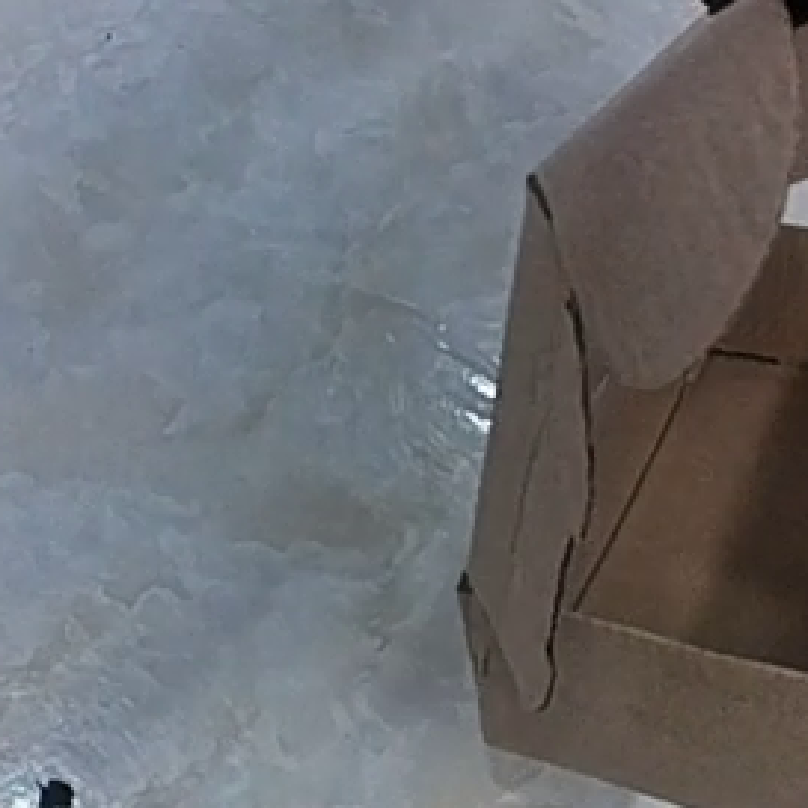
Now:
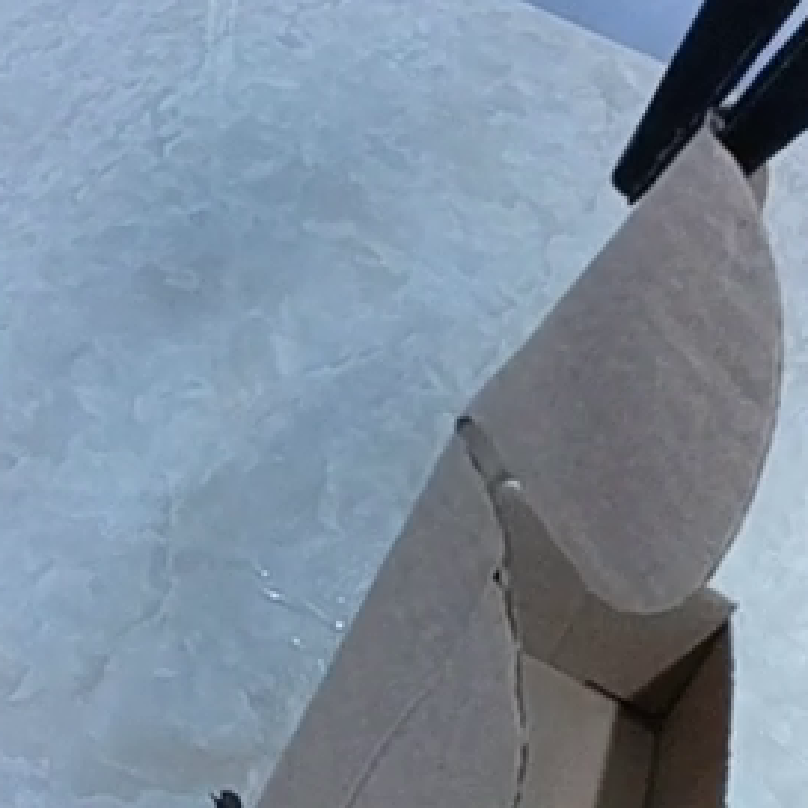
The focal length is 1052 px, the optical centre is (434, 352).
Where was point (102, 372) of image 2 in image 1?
[283, 101]
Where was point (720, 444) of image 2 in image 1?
moved
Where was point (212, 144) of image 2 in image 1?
out of view
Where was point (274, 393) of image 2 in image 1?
[462, 141]
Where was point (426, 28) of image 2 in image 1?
out of view
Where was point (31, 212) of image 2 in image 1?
out of view
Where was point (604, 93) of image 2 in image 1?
out of view
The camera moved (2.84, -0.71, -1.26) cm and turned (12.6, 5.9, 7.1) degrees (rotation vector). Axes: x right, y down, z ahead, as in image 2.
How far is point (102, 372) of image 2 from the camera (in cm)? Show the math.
Match in image 1: (283, 101)
Lens distortion: too large to triangulate
Estimated depth ≈ 40.5 cm
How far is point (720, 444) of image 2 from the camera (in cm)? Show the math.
Match in image 1: it moved, so can't triangulate
Estimated depth ≈ 10.6 cm
